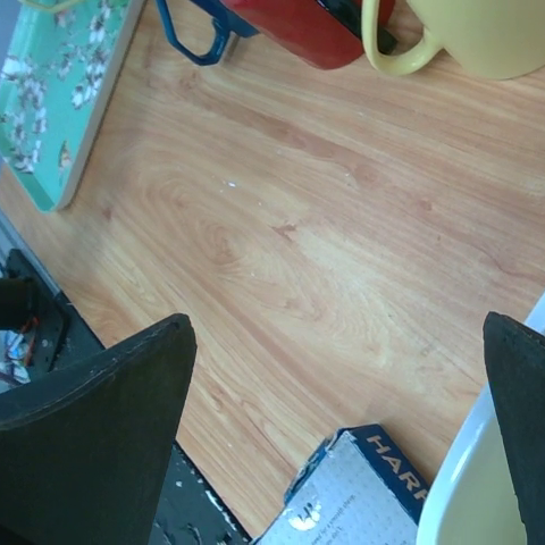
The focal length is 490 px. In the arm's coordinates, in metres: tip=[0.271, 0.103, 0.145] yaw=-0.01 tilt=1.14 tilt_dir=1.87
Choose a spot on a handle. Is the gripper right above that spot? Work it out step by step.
Handle: at (395, 65)
Where the gripper would land: (474, 338)
Error right in the picture ≈ -0.029 m
Error up in the picture ≈ 0.156 m
Picture right, in the arm's axes = (cos(yaw), sin(yaw)) = (cos(-0.01), sin(-0.01)) = (1.000, -0.010)
Picture up, in the arm's axes = (-sin(yaw), cos(yaw)) = (0.010, 1.000)
Move = error right × picture right + error up × picture up = -0.029 × (1.000, -0.010) + 0.156 × (0.010, 1.000) = (-0.027, 0.156) m
Goal = tip + move = (0.271, 0.103) + (-0.027, 0.156) = (0.244, 0.259) m
Length of the move = √((-0.027)² + 0.156²) = 0.158 m
Lined up (within 0.02 m)? 0.158 ≥ 0.02, so no
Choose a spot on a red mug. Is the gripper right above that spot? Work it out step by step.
Red mug: at (299, 23)
Where the gripper would land: (474, 338)
Error right in the picture ≈ -0.076 m
Error up in the picture ≈ 0.185 m
Picture right, in the arm's axes = (cos(yaw), sin(yaw)) = (cos(-0.01), sin(-0.01)) = (1.000, -0.010)
Picture up, in the arm's axes = (-sin(yaw), cos(yaw)) = (0.010, 1.000)
Move = error right × picture right + error up × picture up = -0.076 × (1.000, -0.010) + 0.185 × (0.010, 1.000) = (-0.074, 0.186) m
Goal = tip + move = (0.271, 0.103) + (-0.074, 0.186) = (0.197, 0.289) m
Length of the move = √((-0.074)² + 0.186²) = 0.200 m
Lined up (within 0.02 m)? 0.200 ≥ 0.02, so no
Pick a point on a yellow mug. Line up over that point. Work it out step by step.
Yellow mug: at (502, 36)
Where the gripper would land: (474, 338)
Error right in the picture ≈ 0.038 m
Error up in the picture ≈ 0.136 m
Picture right, in the arm's axes = (cos(yaw), sin(yaw)) = (cos(-0.01), sin(-0.01)) = (1.000, -0.010)
Picture up, in the arm's axes = (-sin(yaw), cos(yaw)) = (0.010, 1.000)
Move = error right × picture right + error up × picture up = 0.038 × (1.000, -0.010) + 0.136 × (0.010, 1.000) = (0.039, 0.136) m
Goal = tip + move = (0.271, 0.103) + (0.039, 0.136) = (0.310, 0.239) m
Length of the move = √(0.039² + 0.136²) = 0.141 m
Lined up before the move (within 0.02 m)? 0.141 ≥ 0.02, so no
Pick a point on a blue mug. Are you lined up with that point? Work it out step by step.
Blue mug: at (228, 23)
Where the gripper would land: (474, 338)
Error right in the picture ≈ -0.173 m
Error up in the picture ≈ 0.247 m
Picture right, in the arm's axes = (cos(yaw), sin(yaw)) = (cos(-0.01), sin(-0.01)) = (1.000, -0.010)
Picture up, in the arm's axes = (-sin(yaw), cos(yaw)) = (0.010, 1.000)
Move = error right × picture right + error up × picture up = -0.173 × (1.000, -0.010) + 0.247 × (0.010, 1.000) = (-0.171, 0.249) m
Goal = tip + move = (0.271, 0.103) + (-0.171, 0.249) = (0.100, 0.352) m
Length of the move = √((-0.171)² + 0.249²) = 0.302 m
Lined up (within 0.02 m)? 0.302 ≥ 0.02, so no
